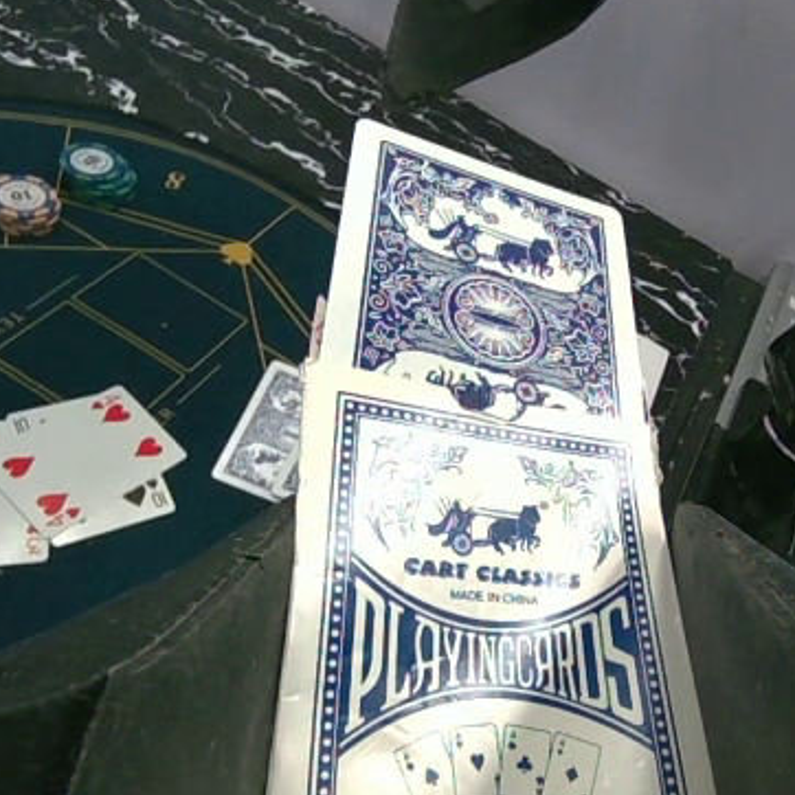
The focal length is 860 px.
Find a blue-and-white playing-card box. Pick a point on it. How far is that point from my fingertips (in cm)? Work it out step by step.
Where the fingertips would meet: pixel (500, 520), depth: about 14.9 cm
Blue-and-white playing-card box: pixel (490, 765), depth: about 11.8 cm
Forward = object depth - fingertip depth = 11.8 - 14.9 = -3.1 cm
Right of the fingertips: about -0.1 cm
Down from the fingertips: about 3.0 cm
Distance = sqrt(forward^2 + right^2 + down^2) = sqrt((-3.1)^2 + (-0.1)^2 + 3.0^2) = 4.3 cm
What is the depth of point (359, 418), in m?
0.138
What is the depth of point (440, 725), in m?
0.118
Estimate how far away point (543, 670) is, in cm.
12.8
